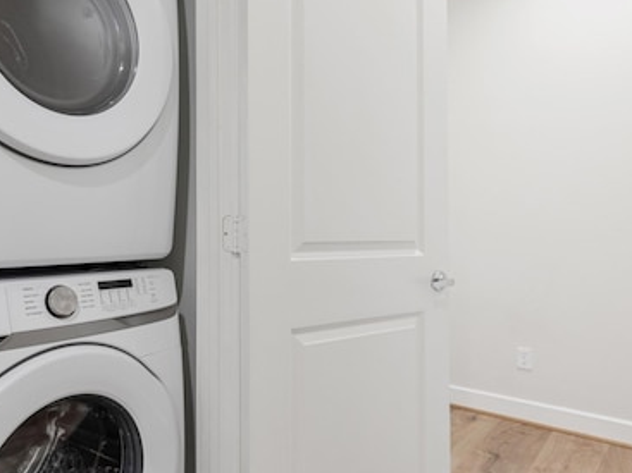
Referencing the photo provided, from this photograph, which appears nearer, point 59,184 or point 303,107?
point 59,184

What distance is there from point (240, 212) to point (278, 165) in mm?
149

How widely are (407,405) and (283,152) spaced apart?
85cm

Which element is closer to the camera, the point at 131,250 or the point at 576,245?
the point at 131,250

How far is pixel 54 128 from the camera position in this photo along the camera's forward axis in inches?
38.4

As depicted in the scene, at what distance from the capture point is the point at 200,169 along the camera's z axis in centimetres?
135

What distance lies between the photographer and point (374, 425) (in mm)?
1600

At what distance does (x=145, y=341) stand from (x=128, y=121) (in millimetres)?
464

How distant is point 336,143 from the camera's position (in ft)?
4.87

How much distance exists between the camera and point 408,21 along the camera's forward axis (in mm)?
1713

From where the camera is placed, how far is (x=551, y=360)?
304 cm

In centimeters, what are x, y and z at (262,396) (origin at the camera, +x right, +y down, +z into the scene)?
(-13, 37, 131)

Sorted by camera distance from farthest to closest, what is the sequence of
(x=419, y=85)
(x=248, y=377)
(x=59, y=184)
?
(x=419, y=85), (x=248, y=377), (x=59, y=184)

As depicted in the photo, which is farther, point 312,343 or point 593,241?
point 593,241

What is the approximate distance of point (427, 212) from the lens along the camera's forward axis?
1784 millimetres

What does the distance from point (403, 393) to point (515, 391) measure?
1662mm

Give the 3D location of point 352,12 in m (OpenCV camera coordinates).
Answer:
(0.09, -0.60, 1.52)

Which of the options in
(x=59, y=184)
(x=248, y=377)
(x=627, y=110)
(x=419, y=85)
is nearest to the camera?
(x=59, y=184)

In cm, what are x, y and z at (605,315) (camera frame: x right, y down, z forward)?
(133, 37, 292)

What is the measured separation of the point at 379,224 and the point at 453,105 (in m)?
1.91

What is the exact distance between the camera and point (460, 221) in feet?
10.8

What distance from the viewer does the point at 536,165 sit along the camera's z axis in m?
3.06

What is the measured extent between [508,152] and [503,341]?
3.24 feet
